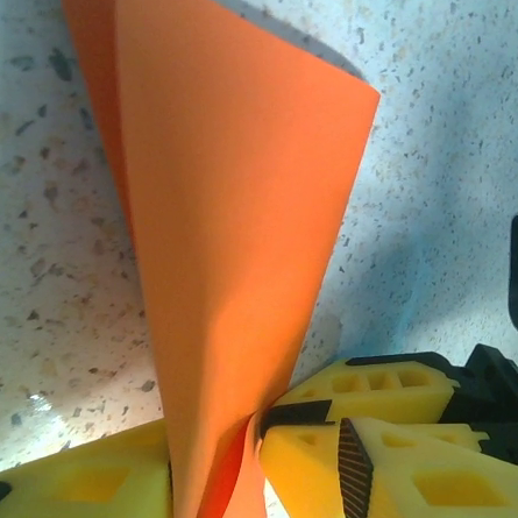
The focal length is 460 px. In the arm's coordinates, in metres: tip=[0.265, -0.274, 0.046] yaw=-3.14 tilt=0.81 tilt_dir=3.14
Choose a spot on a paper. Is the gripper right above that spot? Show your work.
Paper: pixel (231, 203)
Going straight down, the gripper lands at: (199, 382)
Offset right in the picture ≈ 0.018 m
Offset up in the picture ≈ 0.039 m
Picture right, in the arm's axes = (cos(yaw), sin(yaw)) = (cos(-3.14), sin(-3.14)) = (-1.000, -0.002)
Picture up, in the arm's axes = (-sin(yaw), cos(yaw)) = (0.002, -1.000)
Move = offset right * picture right + offset up * picture up = 0.018 * (-1.000, -0.002) + 0.039 * (0.002, -1.000) = (-0.018, -0.039) m
New position = tip + move = (0.265, -0.274) + (-0.018, -0.039) = (0.247, -0.313) m
Distance to move = sqrt((-0.018)^2 + (-0.039)^2) = 0.043 m
Lined up (within 0.02 m)? 0.043 >= 0.02, so no
